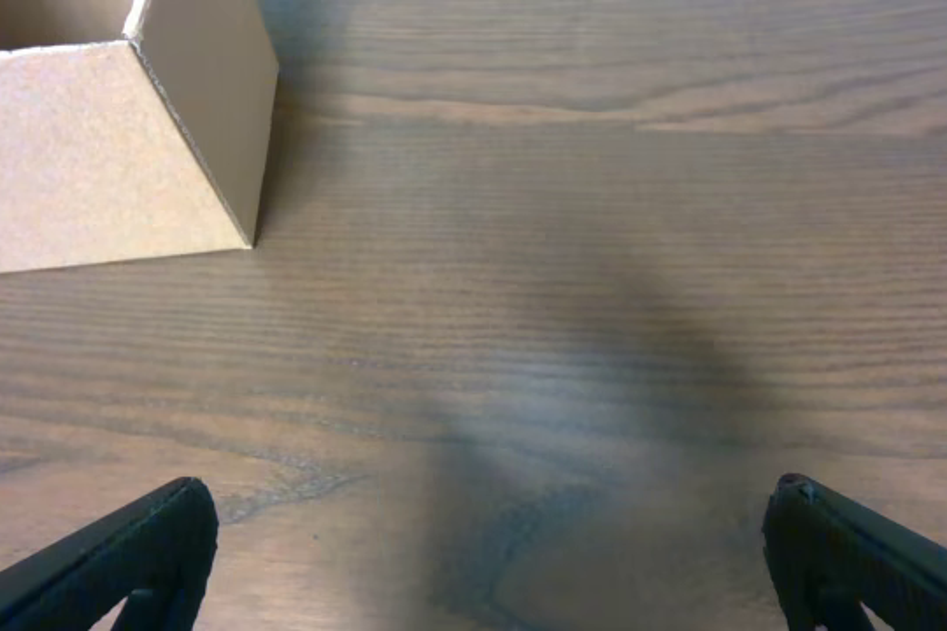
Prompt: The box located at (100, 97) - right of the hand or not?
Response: Nope

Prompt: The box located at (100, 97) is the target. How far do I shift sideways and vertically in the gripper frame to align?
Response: Left: 0.123 meters; up: 0.059 meters

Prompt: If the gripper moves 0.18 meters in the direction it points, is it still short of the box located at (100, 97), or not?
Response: Nope

